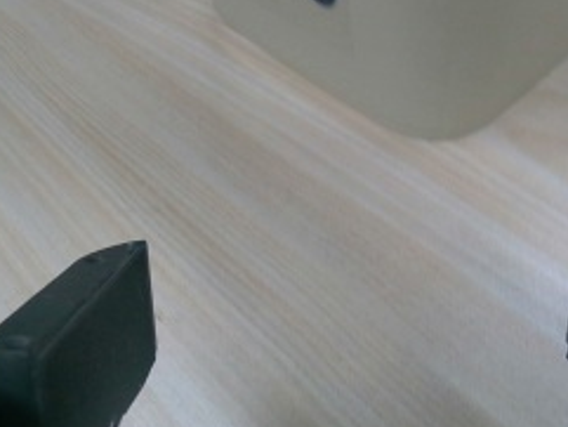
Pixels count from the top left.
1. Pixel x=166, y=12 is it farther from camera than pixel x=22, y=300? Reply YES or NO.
YES.
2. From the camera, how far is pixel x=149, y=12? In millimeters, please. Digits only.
236
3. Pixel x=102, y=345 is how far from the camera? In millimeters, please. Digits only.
73
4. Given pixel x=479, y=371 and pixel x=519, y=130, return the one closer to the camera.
pixel x=479, y=371
